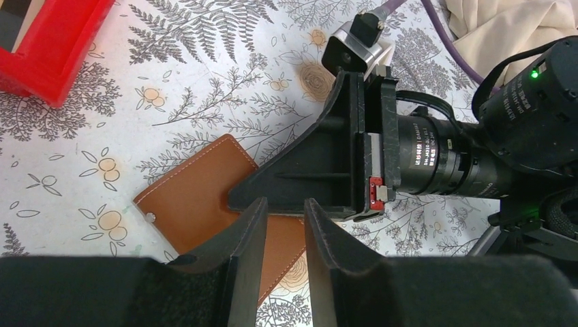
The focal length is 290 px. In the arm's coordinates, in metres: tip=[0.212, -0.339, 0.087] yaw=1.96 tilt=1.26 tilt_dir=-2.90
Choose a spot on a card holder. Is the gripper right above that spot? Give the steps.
Card holder: at (183, 201)
Where the gripper would land: (240, 225)
Gap right in the picture ~ -0.044 m
Gap up in the picture ~ 0.009 m
Picture right, in the arm's axes = (cos(yaw), sin(yaw)) = (cos(1.96), sin(1.96)) = (-0.379, 0.925)
Picture up, in the arm's axes = (-sin(yaw), cos(yaw)) = (-0.925, -0.379)
Move = gap right * picture right + gap up * picture up = -0.044 * (-0.379, 0.925) + 0.009 * (-0.925, -0.379) = (0.008, -0.044) m
New position = tip + move = (0.212, -0.339) + (0.008, -0.044) = (0.220, -0.383) m
Distance to move = sqrt(0.008**2 + (-0.044)**2) = 0.045 m
Lined up (within 0.02 m)? 0.045 >= 0.02, so no
